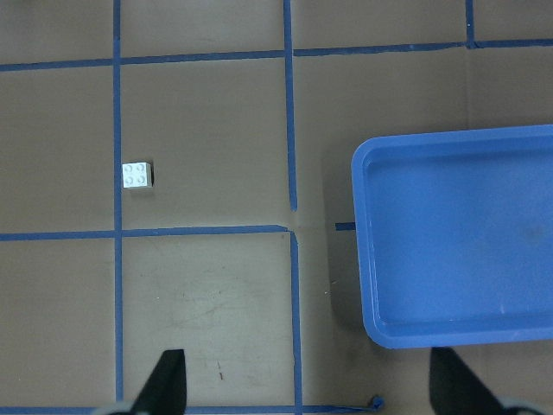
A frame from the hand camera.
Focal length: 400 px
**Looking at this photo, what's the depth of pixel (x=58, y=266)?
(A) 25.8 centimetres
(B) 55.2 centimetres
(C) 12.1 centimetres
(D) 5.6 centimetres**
B

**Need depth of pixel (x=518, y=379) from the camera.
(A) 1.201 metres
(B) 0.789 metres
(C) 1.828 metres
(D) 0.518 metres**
D

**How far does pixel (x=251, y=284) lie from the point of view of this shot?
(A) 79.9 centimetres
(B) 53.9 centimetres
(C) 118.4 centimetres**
B

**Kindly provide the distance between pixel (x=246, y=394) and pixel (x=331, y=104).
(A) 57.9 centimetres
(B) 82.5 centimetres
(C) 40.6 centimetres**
C

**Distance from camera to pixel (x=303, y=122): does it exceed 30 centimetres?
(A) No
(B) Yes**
B

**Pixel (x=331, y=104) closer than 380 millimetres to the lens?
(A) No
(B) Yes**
A

